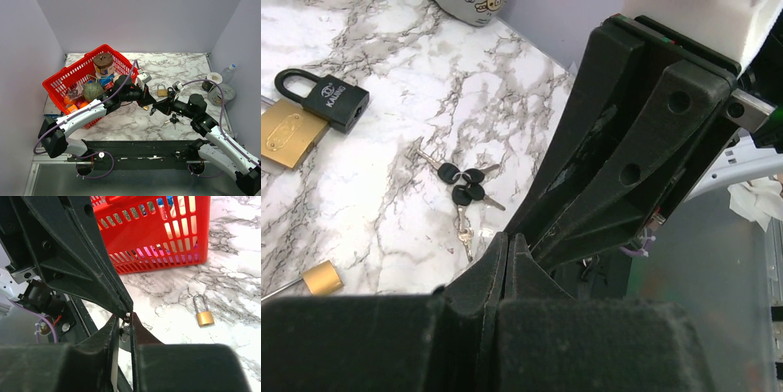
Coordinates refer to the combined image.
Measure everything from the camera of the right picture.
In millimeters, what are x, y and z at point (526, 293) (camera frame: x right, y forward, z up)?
(0, 80, -23)

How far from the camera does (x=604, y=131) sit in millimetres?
142

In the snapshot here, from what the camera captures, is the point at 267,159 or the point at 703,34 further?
the point at 267,159

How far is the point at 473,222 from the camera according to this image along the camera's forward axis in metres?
0.411

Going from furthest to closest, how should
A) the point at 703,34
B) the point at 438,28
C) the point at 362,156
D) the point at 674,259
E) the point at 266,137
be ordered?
the point at 674,259, the point at 438,28, the point at 362,156, the point at 266,137, the point at 703,34

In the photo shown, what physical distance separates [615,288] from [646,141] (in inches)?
15.67

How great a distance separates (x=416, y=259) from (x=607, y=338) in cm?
36.0

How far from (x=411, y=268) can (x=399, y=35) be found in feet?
1.095

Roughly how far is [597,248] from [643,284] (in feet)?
1.256

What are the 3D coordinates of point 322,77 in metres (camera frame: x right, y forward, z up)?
(-0.243, 0.381, 0.148)

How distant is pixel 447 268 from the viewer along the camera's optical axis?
37.6 cm

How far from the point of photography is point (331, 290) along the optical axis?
30.5 centimetres

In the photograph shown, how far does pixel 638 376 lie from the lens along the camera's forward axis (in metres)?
0.029

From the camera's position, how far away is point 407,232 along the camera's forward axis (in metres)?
0.367

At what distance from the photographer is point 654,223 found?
17.8 cm

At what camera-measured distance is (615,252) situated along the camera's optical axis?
50.5 centimetres

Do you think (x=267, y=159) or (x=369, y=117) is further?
(x=369, y=117)

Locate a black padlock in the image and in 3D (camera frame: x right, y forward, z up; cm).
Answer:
[335,98], at (-21.1, 35.4, 11.3)

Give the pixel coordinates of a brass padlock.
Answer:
[290, 135]
